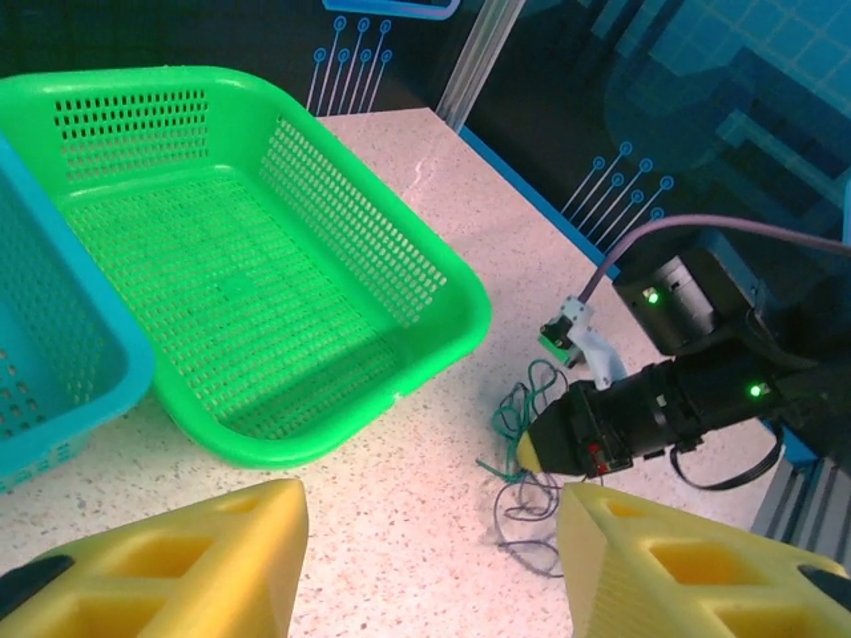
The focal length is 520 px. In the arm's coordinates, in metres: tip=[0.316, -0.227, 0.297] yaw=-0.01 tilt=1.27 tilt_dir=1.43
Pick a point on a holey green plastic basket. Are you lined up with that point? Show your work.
Holey green plastic basket: at (297, 299)
Going straight down, the gripper lands: below the image
Offset right in the image ≈ -0.024 m
Offset up in the image ≈ 0.303 m
Image right, in the arm's axes = (cos(yaw), sin(yaw)) = (cos(-0.01), sin(-0.01)) = (1.000, -0.010)
Image up, in the arm's axes = (-sin(yaw), cos(yaw)) = (0.010, 1.000)
Move = offset right × image right + offset up × image up = -0.024 × (1.000, -0.010) + 0.303 × (0.010, 1.000) = (-0.021, 0.303) m
Target = tip + move = (0.316, -0.227) + (-0.021, 0.303) = (0.295, 0.076) m
Distance to move = √((-0.021)² + 0.303²) = 0.304 m
Lined up (within 0.02 m)? 0.304 ≥ 0.02, so no
